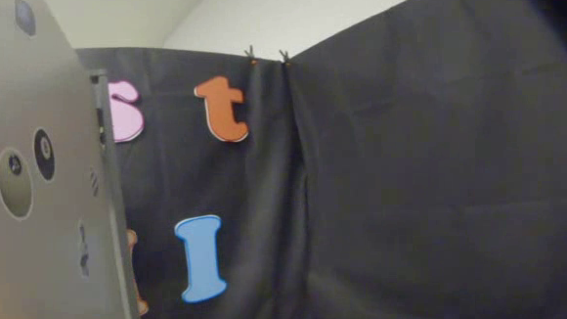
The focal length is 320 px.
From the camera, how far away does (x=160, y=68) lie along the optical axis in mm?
1192

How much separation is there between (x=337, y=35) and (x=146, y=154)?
3.187 ft

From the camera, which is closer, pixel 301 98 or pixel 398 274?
pixel 398 274

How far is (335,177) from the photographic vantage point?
1262 millimetres

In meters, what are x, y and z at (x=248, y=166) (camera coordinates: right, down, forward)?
(-0.139, 0.034, 1.285)

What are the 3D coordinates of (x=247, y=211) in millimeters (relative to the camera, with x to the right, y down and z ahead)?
(-138, 234, 1240)

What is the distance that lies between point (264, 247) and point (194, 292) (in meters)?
0.340

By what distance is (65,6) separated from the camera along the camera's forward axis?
1.765 meters

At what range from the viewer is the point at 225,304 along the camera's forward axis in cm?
109.5

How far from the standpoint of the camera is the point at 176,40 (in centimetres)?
257.9

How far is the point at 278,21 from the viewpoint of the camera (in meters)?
1.634

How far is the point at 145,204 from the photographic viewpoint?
1.026m

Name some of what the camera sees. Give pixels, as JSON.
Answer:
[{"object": "cabinet door", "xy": [29, 203]}]

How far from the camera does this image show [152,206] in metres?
1.037

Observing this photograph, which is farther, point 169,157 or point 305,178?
point 305,178

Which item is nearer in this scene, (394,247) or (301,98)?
(394,247)

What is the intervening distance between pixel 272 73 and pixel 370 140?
1.945ft

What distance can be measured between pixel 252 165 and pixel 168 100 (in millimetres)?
442
